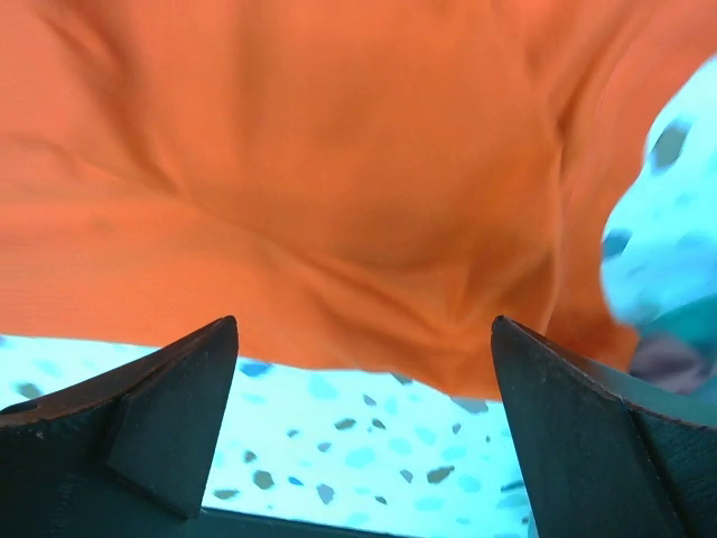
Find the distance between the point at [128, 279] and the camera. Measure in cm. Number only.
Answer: 22.0
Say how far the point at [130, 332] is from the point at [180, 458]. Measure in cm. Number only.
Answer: 15.4
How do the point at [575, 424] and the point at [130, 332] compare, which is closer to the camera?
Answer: point at [575, 424]
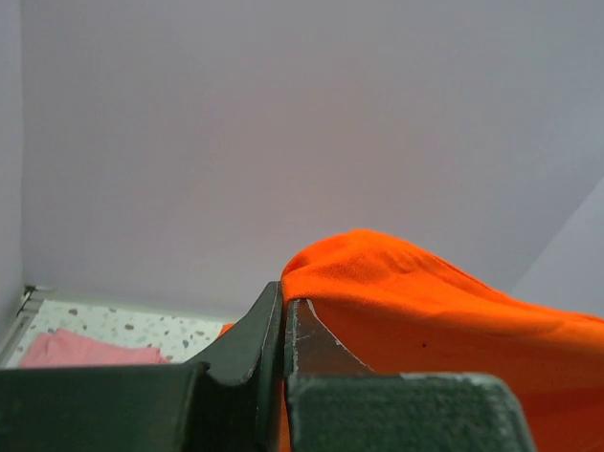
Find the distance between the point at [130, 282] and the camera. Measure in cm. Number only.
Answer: 82.7
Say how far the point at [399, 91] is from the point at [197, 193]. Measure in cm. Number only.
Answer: 42.7
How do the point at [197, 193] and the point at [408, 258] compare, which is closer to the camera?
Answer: point at [408, 258]
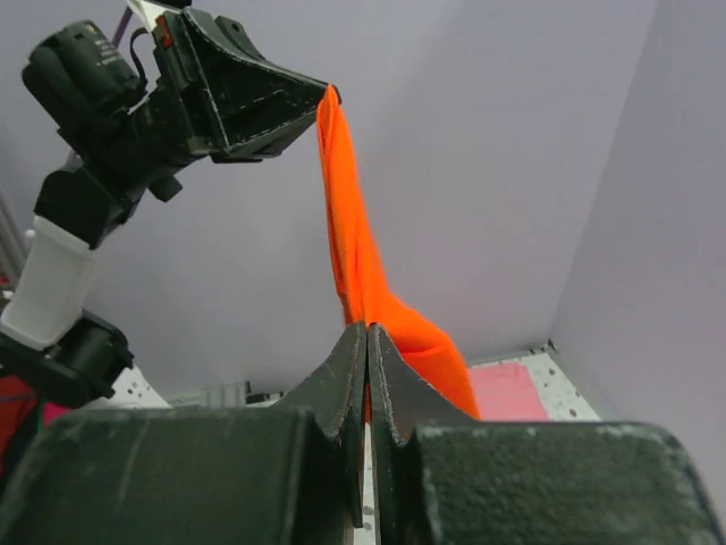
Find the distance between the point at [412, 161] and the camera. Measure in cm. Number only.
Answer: 77.9
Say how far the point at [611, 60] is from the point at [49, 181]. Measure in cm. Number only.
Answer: 84.2
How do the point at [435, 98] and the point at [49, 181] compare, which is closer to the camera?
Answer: point at [49, 181]
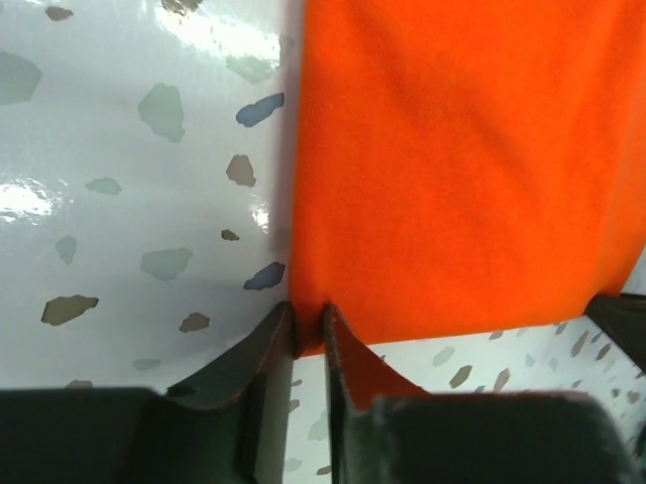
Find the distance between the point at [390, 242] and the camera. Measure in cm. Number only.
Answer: 14.9
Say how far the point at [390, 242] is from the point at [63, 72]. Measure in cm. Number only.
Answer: 11.1
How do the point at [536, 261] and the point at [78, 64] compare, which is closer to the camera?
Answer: point at [78, 64]
